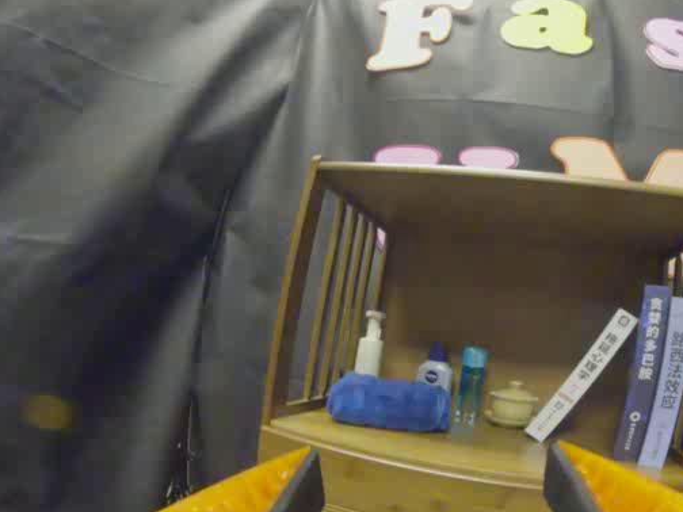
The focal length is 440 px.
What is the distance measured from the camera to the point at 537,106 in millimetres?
938

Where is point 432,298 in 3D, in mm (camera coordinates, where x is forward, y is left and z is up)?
(823, -171, -92)

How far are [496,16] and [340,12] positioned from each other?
51.6 cm

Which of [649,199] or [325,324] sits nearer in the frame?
[649,199]

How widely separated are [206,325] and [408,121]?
0.718 metres

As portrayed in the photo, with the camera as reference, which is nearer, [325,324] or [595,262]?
[325,324]

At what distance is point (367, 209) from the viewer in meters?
0.764

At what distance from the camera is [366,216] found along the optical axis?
78.4 centimetres

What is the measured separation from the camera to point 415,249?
865 millimetres

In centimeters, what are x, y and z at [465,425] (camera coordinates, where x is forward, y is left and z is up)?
(62.6, -18.4, -30.6)

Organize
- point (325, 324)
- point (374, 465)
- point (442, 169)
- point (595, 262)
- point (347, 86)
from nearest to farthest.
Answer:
point (374, 465)
point (442, 169)
point (325, 324)
point (595, 262)
point (347, 86)

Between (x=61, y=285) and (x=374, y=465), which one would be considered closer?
(x=374, y=465)

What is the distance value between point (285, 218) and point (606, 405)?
0.786 m

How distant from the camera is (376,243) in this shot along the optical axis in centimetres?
82.2

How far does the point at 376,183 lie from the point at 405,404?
0.353 meters

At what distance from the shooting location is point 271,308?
3.033ft

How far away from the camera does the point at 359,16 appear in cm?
126.8

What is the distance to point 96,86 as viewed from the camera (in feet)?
2.251

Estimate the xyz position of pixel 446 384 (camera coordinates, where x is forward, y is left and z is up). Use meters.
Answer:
(0.709, -0.172, -0.250)

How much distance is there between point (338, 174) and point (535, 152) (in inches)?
21.15

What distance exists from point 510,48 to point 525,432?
1.091 metres

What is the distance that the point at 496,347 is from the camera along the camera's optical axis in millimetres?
749

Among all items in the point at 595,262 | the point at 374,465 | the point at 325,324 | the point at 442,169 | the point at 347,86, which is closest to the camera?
the point at 374,465
